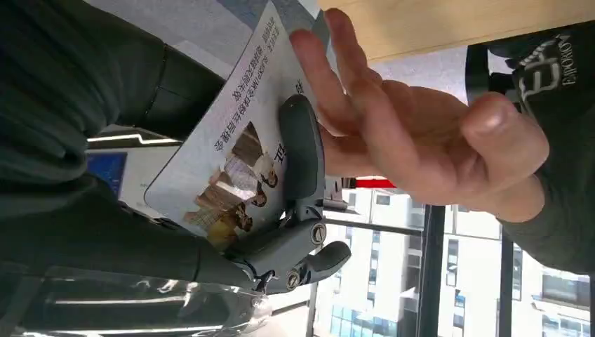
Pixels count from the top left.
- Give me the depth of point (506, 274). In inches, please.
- Approx. 104.8 in
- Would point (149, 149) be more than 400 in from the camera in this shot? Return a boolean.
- False
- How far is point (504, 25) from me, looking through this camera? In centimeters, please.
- Approx. 44.2 cm
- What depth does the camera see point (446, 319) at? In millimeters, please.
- Approx. 2908 mm
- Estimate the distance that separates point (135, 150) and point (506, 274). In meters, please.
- Approx. 4.999 m
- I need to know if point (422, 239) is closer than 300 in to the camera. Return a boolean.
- True
